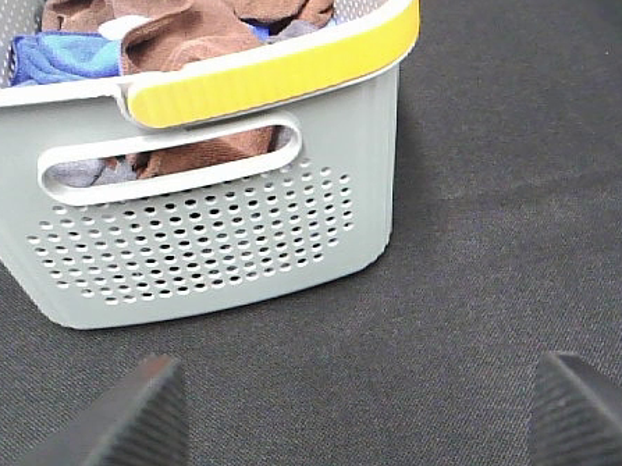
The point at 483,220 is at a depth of 0.473 m.
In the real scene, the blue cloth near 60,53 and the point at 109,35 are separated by 0.058 m, point to point.
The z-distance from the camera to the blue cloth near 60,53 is 0.499 m.
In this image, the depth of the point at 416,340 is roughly 0.416 m.
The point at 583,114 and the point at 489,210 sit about 0.131 m from each other.
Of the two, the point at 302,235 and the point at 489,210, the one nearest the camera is the point at 302,235.
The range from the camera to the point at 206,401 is 0.404 m.
